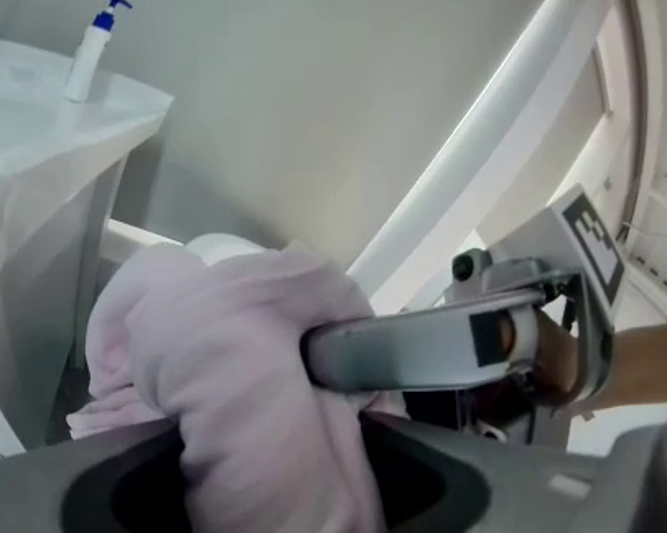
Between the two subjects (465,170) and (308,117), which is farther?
(465,170)

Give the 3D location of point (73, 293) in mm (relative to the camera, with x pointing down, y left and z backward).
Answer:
(47, 596, -383)

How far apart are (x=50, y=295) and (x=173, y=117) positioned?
0.49 metres

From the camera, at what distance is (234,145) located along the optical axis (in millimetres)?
599

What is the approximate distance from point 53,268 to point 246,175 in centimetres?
52.6

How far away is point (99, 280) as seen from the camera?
0.45 metres

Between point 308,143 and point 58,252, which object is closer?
point 58,252

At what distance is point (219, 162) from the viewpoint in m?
0.60

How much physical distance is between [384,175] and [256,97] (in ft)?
1.57

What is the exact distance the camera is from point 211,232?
2.259ft

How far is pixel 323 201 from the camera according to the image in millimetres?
811

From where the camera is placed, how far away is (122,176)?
1.599 ft

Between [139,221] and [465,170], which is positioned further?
[465,170]

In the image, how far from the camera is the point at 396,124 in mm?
764

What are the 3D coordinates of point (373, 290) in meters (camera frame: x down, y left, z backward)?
(0.088, -0.149, -0.942)

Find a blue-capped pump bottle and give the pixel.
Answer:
(93, 45)

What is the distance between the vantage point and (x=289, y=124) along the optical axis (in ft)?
2.08

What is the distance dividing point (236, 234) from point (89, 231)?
1.382 feet
